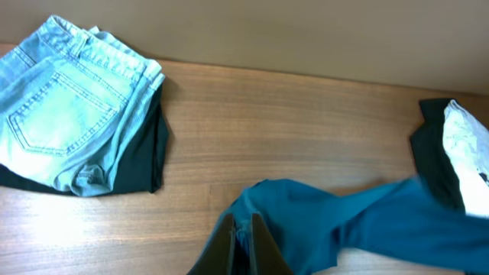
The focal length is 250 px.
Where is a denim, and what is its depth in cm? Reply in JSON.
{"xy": [79, 82], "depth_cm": 43.6}
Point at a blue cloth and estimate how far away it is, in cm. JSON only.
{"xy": [387, 221], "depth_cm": 51.3}
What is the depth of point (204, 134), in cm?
52.5
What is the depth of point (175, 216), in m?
0.46
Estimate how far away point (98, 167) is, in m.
0.42
